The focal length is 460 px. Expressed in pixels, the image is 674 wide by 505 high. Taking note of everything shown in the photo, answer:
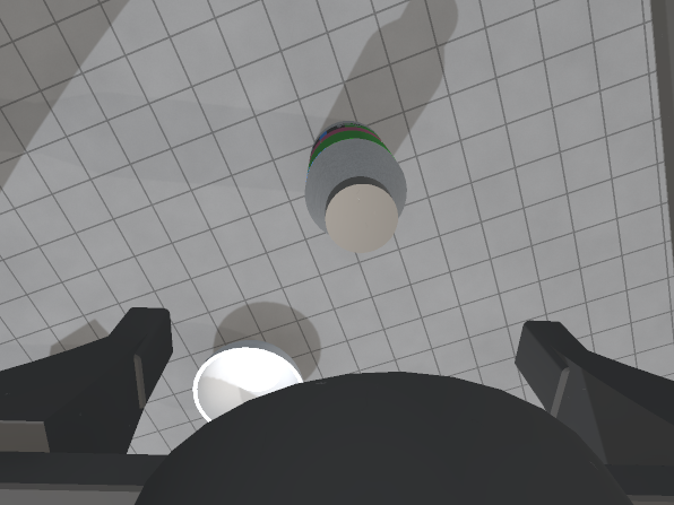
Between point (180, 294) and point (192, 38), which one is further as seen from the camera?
point (180, 294)

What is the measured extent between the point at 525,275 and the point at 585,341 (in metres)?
0.082

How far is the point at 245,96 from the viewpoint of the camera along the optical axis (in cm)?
28.9

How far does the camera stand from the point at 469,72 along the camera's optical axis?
287 mm

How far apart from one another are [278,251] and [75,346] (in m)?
0.182

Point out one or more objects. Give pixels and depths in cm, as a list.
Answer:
- bowl (241, 376): 36.7 cm
- bottle (354, 186): 18.3 cm

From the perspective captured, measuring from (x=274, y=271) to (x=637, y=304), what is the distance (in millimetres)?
277

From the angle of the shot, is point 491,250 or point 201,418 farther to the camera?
point 201,418

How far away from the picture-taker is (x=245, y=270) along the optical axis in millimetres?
335

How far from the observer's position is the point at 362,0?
269 millimetres

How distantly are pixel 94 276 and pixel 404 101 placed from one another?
254mm

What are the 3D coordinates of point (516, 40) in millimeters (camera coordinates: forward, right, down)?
(280, 110, -130)

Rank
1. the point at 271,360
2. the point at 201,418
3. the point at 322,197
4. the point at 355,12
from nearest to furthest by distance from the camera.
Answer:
the point at 322,197 < the point at 355,12 < the point at 271,360 < the point at 201,418

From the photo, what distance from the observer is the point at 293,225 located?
32.3 cm

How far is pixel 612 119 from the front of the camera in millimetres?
300

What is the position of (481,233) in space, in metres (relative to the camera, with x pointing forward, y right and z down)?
(0.328, 0.103, -0.014)

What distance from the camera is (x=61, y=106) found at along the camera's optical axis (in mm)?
288

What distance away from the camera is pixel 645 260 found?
0.340 m
